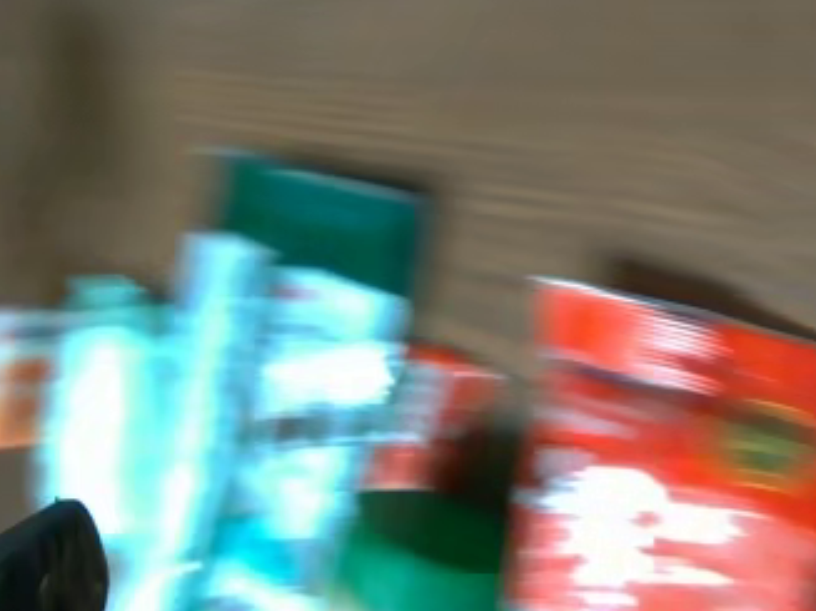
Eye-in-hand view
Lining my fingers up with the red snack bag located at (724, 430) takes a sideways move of 0.069 m to the right.
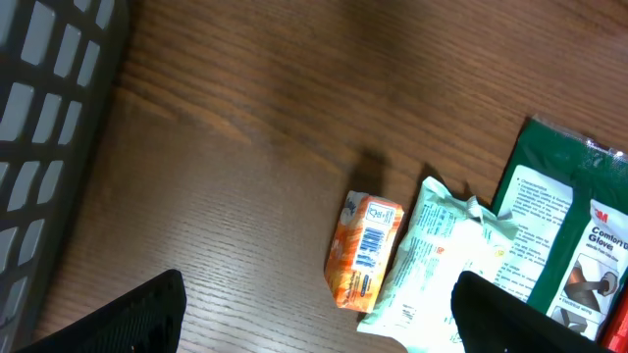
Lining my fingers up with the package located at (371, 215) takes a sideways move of 0.035 m to the right.
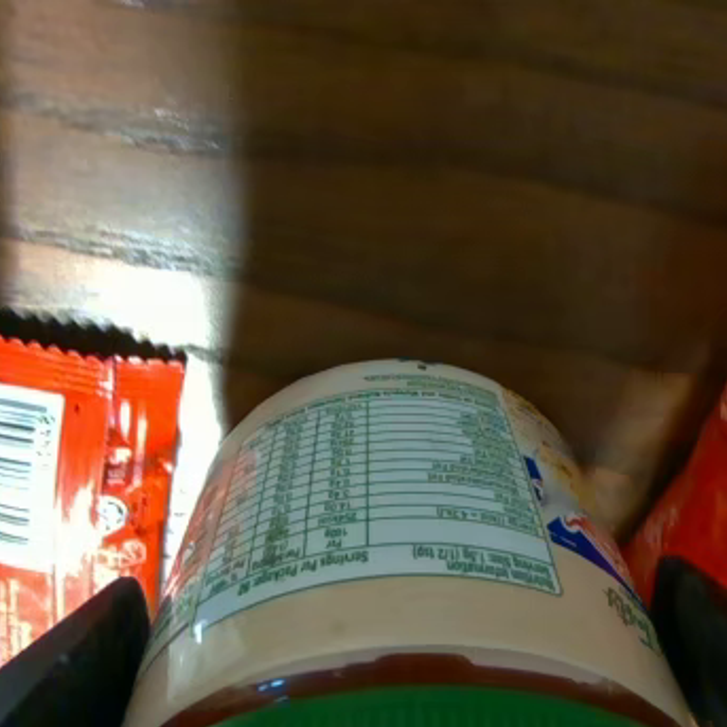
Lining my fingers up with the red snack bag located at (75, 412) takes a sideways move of 0.050 m to the left.
